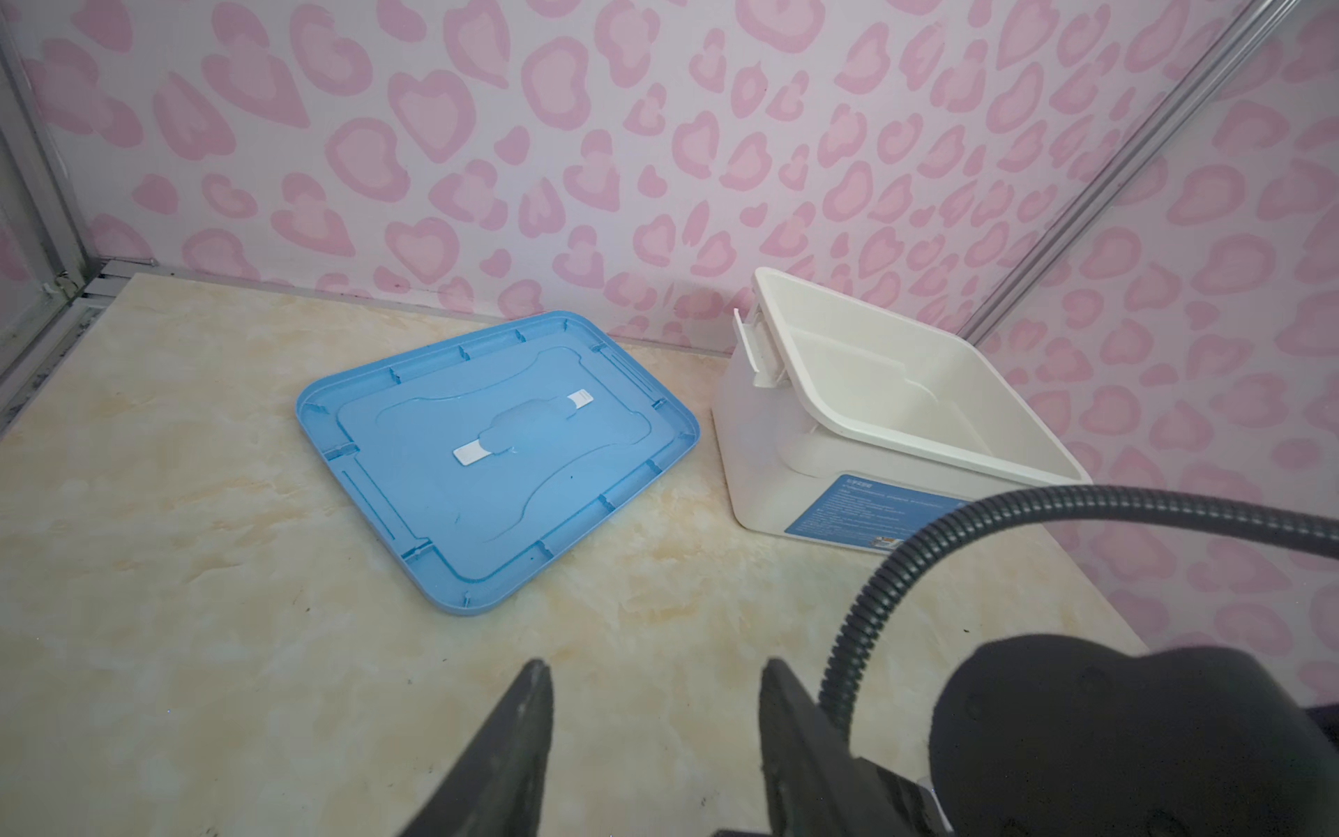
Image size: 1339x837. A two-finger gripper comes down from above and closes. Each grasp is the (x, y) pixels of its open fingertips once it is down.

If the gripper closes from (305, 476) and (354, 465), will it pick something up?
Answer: Yes

